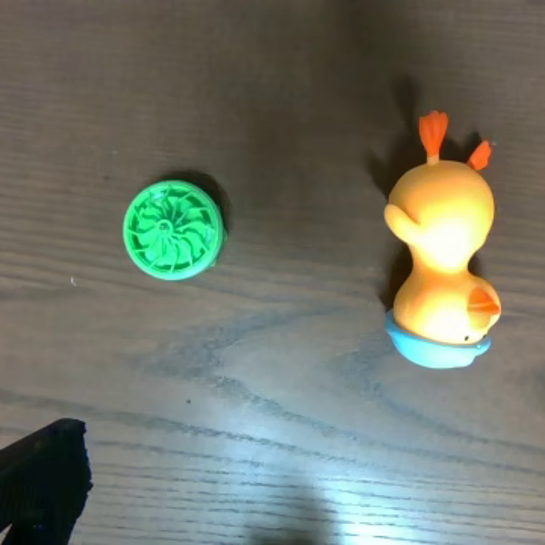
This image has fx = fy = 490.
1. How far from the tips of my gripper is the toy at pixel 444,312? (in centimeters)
The fingertips are 15.1 centimeters from the toy at pixel 444,312.
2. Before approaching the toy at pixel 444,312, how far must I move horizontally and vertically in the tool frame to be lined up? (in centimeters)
The sideways and vertical offset from the gripper's axis to the toy at pixel 444,312 is 6.1 centimeters right and 4.7 centimeters down.
